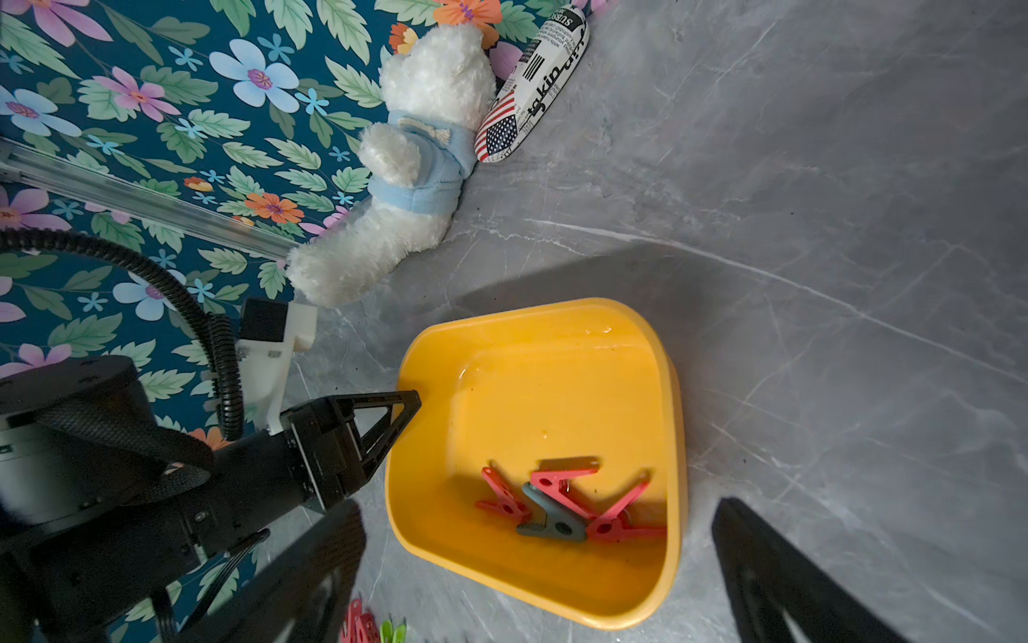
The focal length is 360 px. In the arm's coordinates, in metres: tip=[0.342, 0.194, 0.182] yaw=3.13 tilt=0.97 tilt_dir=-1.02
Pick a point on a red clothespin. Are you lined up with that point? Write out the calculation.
Red clothespin: pixel (512, 507)
Where the gripper would land, going straight down: (673, 481)
Error right in the image ≈ -0.141 m
Error up in the image ≈ -0.032 m
Image right, in the arm's axes = (cos(yaw), sin(yaw)) = (cos(3.13), sin(3.13)) = (-1.000, 0.012)
Image up, in the arm's axes = (-sin(yaw), cos(yaw)) = (-0.012, -1.000)
Move = error right × image right + error up × image up = -0.141 × (-1.000, 0.012) + (-0.032) × (-0.012, -1.000) = (0.141, 0.030) m
New position = tip + move = (0.342, 0.194) + (0.141, 0.030) = (0.483, 0.224) m
Length of the move = √(0.141² + 0.030²) = 0.144 m
Lined up (within 0.02 m)? 0.144 ≥ 0.02, so no
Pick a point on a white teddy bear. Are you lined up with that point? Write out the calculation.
White teddy bear: pixel (415, 152)
Where the gripper would land, going straight down: (673, 481)
Error right in the image ≈ -0.185 m
Error up in the image ≈ 0.247 m
Image right, in the arm's axes = (cos(yaw), sin(yaw)) = (cos(3.13), sin(3.13)) = (-1.000, 0.012)
Image up, in the arm's axes = (-sin(yaw), cos(yaw)) = (-0.012, -1.000)
Move = error right × image right + error up × image up = -0.185 × (-1.000, 0.012) + 0.247 × (-0.012, -1.000) = (0.182, -0.249) m
New position = tip + move = (0.342, 0.194) + (0.182, -0.249) = (0.524, -0.055) m
Length of the move = √(0.182² + (-0.249)²) = 0.308 m
Lined up (within 0.02 m)? 0.308 ≥ 0.02, so no
